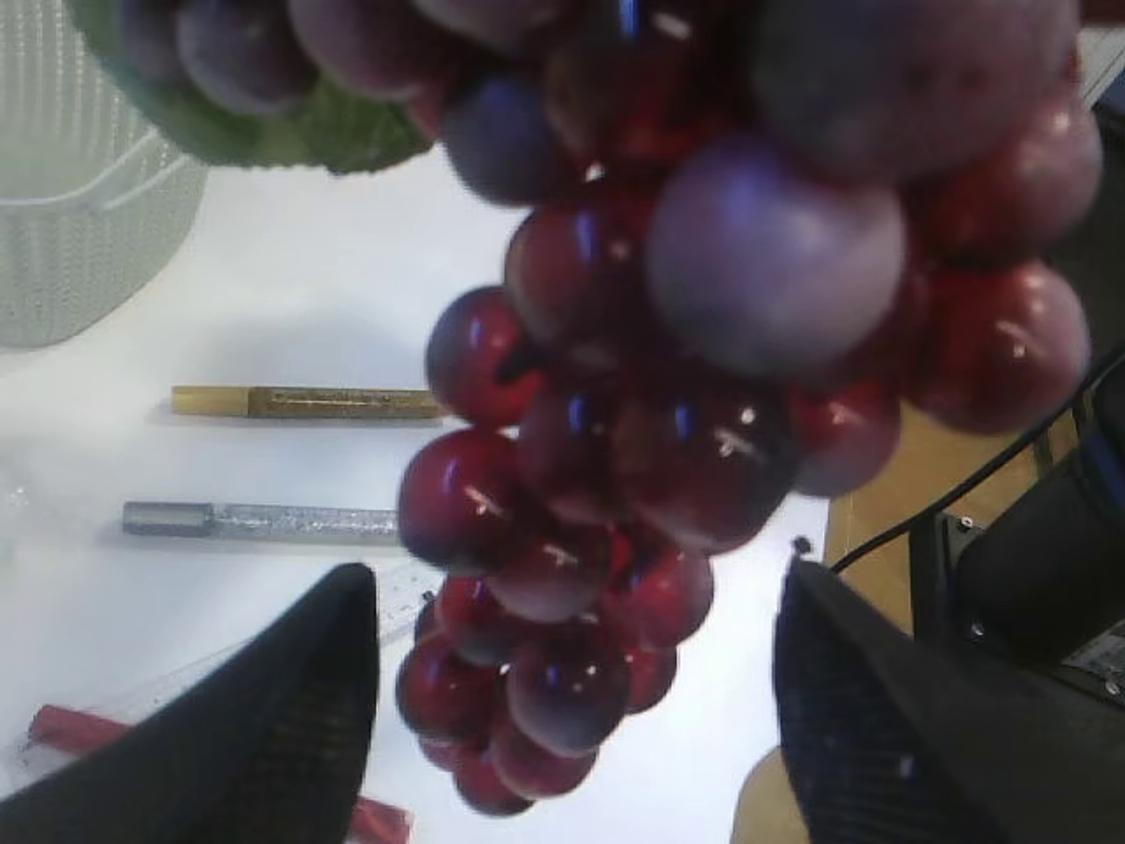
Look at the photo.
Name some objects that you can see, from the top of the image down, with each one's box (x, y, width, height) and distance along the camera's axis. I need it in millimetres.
- white plastic basket: [0, 0, 206, 346]; 345 mm
- gold pen: [172, 385, 276, 35]; 404 mm
- silver metal pen: [121, 501, 278, 44]; 353 mm
- clear plastic ruler: [0, 557, 443, 241]; 368 mm
- red marker: [28, 705, 385, 139]; 281 mm

